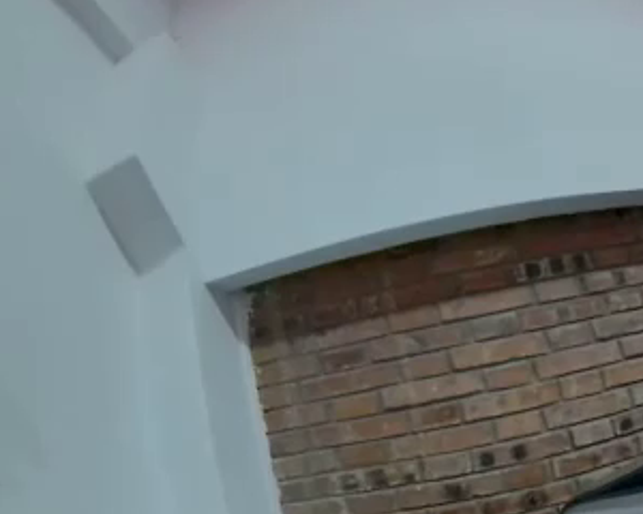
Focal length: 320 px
- 3D distance between point (549, 200) and point (414, 288): 0.367 m
- point (549, 200) depth value: 0.649 m
- range point (213, 300) to point (369, 324): 0.374 m
- farther from viewpoint point (369, 324) vs point (365, 461): Point (369, 324)
- range to point (316, 223): 0.717 m
- point (414, 288) z distance from camera: 0.766 m
- point (213, 300) camera depth: 0.742 m
